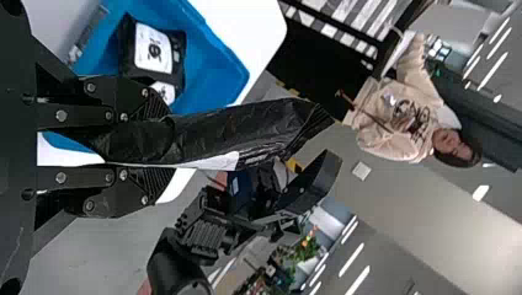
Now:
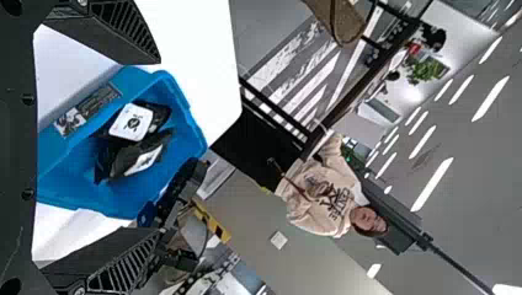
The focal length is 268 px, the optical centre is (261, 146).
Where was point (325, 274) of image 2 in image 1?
[418, 200]
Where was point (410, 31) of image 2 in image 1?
out of view
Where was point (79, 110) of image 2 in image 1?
[79, 46]
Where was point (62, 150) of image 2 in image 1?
hidden
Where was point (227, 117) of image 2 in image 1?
[269, 38]
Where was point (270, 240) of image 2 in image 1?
[352, 171]
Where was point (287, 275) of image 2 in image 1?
[375, 205]
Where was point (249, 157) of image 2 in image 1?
[314, 89]
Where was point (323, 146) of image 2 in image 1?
[400, 58]
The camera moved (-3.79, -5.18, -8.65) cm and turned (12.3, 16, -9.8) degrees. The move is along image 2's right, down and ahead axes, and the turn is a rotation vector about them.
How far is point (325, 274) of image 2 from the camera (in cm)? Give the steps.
In image 1: (418, 200)
Lens distortion: small
Without the rotation = (418, 200) rotated by (-12.3, -16, 9.8) degrees = (322, 273)
Shift in x = 322 − 325 = -3 px, too small to triangulate
Depth by eye ≈ 233.8 cm
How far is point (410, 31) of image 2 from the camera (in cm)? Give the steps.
In image 1: out of view, so can't triangulate
Depth by eye ≈ 176.2 cm
